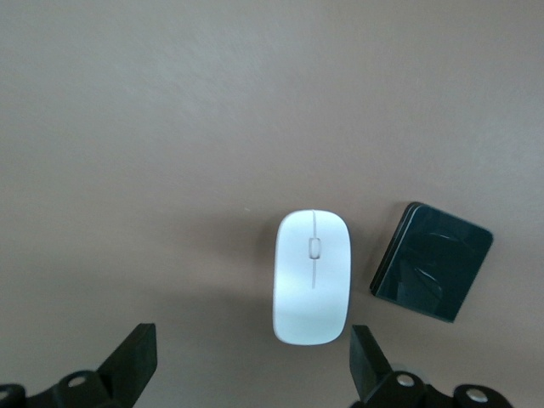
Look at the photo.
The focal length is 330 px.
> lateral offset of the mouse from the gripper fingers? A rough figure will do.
The off-center distance of the mouse from the gripper centerline is 0.04m right.
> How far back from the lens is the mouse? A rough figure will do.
The z-distance from the camera to the mouse is 0.25m.
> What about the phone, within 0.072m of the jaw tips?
No.
